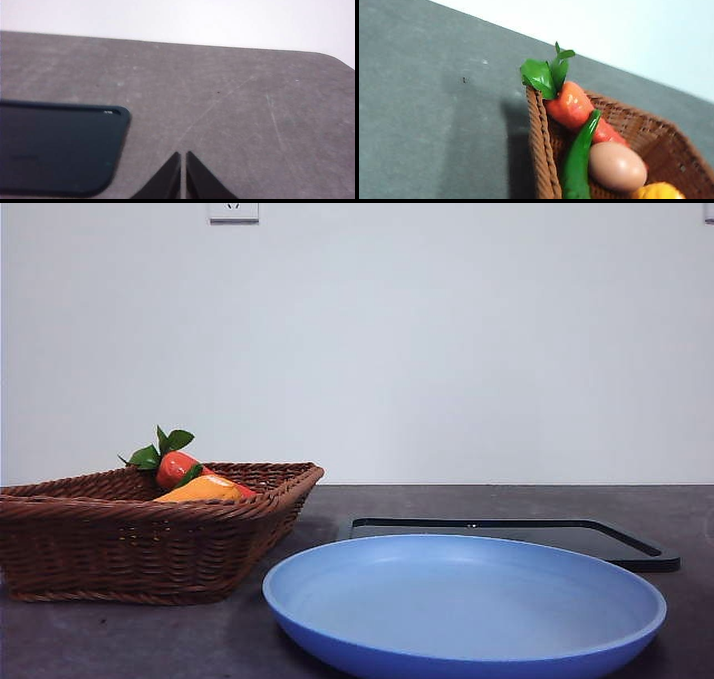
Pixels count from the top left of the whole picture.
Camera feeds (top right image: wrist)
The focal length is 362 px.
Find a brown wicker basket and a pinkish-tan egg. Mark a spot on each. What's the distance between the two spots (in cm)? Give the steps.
Brown wicker basket: pixel (676, 145), depth ≈ 41.4 cm
Pinkish-tan egg: pixel (616, 167), depth ≈ 34.4 cm
Difference in the image plane ≈ 9.3 cm
Depth difference = 41.4 − 34.4 = 7.0 cm
Distance = √(difference in the image plane² + depth difference²) = √(9.3² + 7.0²) = 11.6 cm
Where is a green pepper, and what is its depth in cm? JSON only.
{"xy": [578, 192], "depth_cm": 29.7}
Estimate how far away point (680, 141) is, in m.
0.411
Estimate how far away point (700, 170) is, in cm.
37.1
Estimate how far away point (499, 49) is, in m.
0.617
